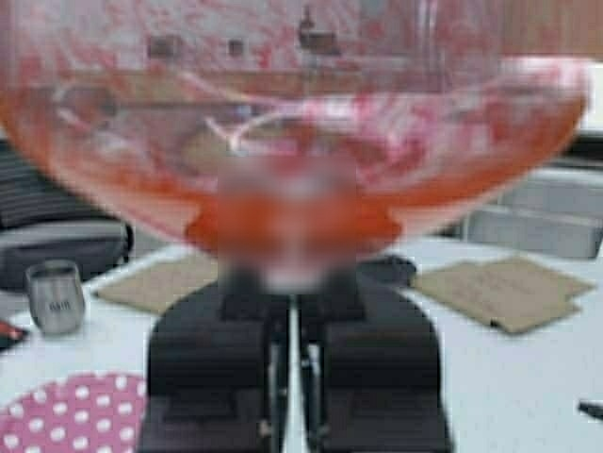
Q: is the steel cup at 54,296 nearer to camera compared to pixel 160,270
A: yes
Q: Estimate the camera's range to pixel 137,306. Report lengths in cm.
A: 106.0 cm
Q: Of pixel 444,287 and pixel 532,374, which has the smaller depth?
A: pixel 532,374
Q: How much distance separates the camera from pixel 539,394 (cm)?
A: 81.5 cm
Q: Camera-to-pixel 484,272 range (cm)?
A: 117.9 cm
